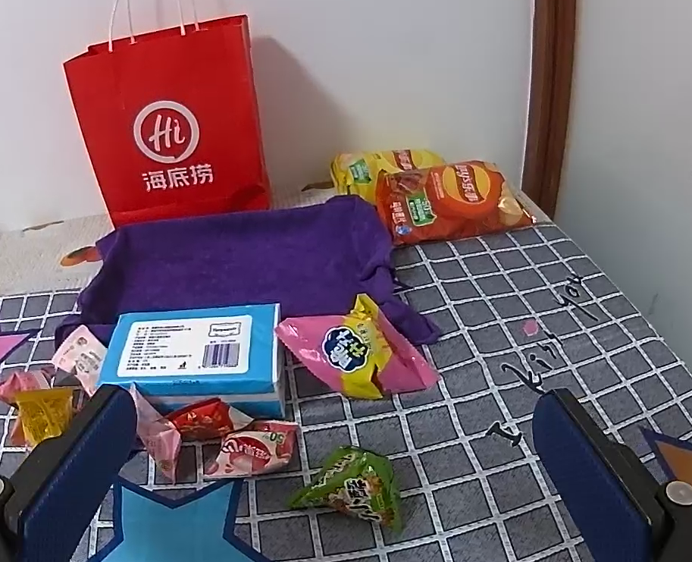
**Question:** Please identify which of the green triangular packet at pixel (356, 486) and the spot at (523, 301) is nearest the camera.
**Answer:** The green triangular packet at pixel (356, 486)

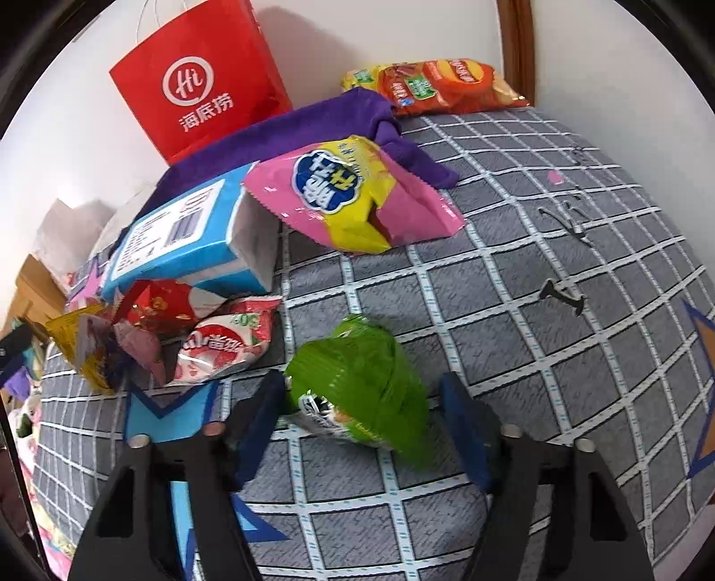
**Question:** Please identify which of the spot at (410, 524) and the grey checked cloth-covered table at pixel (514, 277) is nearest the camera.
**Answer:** The spot at (410, 524)

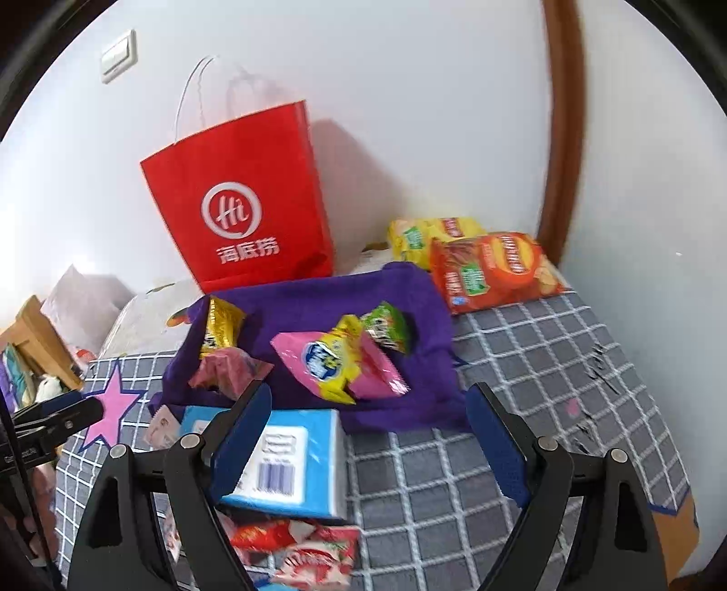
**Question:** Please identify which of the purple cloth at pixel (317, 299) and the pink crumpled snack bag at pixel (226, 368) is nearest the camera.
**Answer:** The pink crumpled snack bag

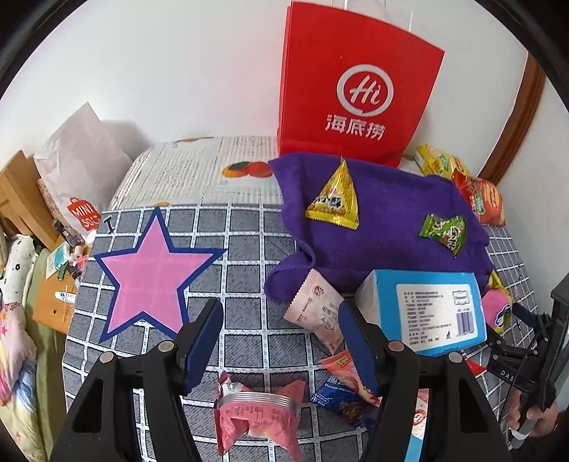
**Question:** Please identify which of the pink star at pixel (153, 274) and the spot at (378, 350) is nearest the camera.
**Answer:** The spot at (378, 350)

